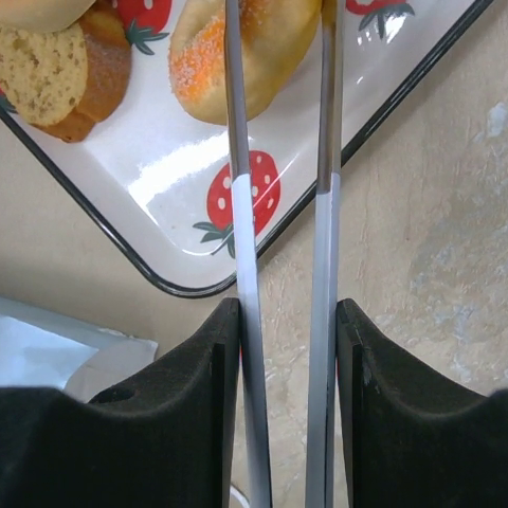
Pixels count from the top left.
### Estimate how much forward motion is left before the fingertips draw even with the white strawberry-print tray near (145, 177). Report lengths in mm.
130 mm

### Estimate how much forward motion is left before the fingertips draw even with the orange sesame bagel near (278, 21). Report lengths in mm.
119 mm

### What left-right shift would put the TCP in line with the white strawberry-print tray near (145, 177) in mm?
89 mm left

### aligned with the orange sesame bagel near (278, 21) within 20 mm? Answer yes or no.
No

